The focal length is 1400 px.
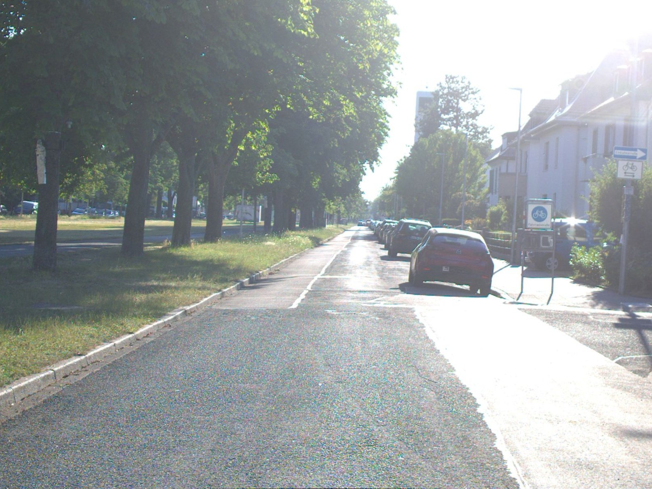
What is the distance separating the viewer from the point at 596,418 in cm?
1184

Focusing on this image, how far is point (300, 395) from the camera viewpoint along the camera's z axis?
12354 mm

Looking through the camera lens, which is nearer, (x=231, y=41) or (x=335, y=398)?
(x=335, y=398)

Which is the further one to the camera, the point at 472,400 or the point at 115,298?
the point at 115,298

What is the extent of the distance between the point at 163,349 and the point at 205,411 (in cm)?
547

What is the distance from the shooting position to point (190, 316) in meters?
21.4

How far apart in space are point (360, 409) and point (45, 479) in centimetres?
379

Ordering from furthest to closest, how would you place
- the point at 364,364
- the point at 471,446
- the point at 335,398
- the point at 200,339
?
the point at 200,339 > the point at 364,364 > the point at 335,398 > the point at 471,446

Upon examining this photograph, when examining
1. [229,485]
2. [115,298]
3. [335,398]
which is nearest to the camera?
[229,485]

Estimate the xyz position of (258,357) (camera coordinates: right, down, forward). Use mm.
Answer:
(-755, 1262, 15662)

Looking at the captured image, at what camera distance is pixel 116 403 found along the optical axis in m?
11.7

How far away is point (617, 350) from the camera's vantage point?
18693 millimetres

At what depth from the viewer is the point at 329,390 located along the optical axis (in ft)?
41.8

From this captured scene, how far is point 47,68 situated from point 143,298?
14.0 feet

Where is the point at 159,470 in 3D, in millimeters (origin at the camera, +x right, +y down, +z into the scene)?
(-1051, 1410, 8784)

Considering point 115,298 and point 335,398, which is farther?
point 115,298

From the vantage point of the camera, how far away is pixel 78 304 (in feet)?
70.1

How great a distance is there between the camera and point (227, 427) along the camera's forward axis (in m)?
10.6

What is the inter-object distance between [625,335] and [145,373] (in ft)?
30.7

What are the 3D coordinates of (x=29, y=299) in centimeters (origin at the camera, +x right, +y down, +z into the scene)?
(-430, 80, 2028)

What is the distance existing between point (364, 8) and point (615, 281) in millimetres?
10124

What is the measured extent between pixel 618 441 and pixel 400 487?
2779 mm

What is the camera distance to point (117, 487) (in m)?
8.22
